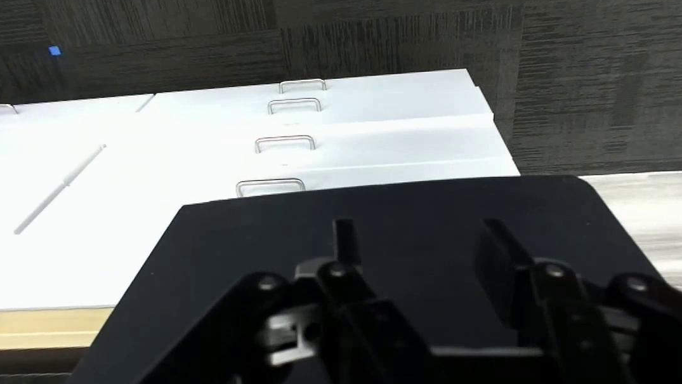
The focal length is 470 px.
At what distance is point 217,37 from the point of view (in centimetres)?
126.2

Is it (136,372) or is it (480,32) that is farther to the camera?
(480,32)

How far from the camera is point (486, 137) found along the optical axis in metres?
0.840

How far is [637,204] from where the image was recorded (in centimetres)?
151.1

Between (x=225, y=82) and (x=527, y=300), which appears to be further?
(x=225, y=82)

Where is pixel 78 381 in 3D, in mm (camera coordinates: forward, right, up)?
(242, -138, -100)

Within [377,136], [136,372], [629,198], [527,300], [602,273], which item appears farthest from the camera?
[629,198]

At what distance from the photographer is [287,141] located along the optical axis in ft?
2.942

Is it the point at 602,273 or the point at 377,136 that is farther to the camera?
the point at 377,136

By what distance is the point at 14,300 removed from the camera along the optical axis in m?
0.593

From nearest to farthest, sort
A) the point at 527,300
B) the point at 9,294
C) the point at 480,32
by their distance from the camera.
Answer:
1. the point at 527,300
2. the point at 9,294
3. the point at 480,32

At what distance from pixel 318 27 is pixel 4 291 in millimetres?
929

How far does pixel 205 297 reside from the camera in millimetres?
290

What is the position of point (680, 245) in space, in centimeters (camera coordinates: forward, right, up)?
(148.4, 107.4, -17.0)

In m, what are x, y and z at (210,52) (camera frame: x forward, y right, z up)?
(1.284, -0.360, 0.384)

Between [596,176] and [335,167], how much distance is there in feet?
3.456

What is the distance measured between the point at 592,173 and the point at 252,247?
1.423 metres

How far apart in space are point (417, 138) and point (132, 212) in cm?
50.7

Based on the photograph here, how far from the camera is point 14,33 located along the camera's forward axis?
1281 millimetres

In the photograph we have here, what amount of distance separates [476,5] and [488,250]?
1185 mm

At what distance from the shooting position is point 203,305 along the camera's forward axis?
0.283 meters

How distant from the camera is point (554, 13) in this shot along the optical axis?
120.9 cm

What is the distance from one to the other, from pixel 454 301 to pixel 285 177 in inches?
21.63
